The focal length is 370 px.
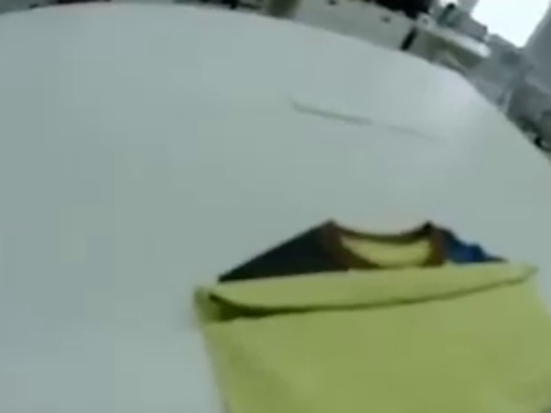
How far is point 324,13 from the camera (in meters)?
2.16

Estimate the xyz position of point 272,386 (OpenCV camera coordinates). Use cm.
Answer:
(-0.6, 10.9, 21.0)

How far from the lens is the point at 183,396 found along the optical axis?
0.20m

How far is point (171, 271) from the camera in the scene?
0.27 m

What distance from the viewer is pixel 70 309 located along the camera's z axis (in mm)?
227

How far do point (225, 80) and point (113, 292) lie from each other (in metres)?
0.40

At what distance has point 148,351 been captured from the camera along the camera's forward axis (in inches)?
8.59

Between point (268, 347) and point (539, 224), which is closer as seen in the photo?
point (268, 347)

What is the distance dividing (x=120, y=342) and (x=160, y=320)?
0.109 ft

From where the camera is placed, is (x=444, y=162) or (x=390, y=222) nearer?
(x=390, y=222)

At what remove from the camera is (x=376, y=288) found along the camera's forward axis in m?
0.29

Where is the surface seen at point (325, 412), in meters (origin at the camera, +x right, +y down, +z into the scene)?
(0.026, 0.125, 0.200)

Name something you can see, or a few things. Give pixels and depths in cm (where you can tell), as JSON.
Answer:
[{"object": "garment", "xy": [391, 386], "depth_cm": 22.3}, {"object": "table", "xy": [19, 186]}]

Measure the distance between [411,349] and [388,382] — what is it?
1.57 inches

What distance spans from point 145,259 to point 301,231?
0.14 metres

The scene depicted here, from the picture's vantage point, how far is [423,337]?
26.3cm

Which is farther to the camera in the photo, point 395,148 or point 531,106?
point 531,106

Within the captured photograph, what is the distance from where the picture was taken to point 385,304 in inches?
11.11
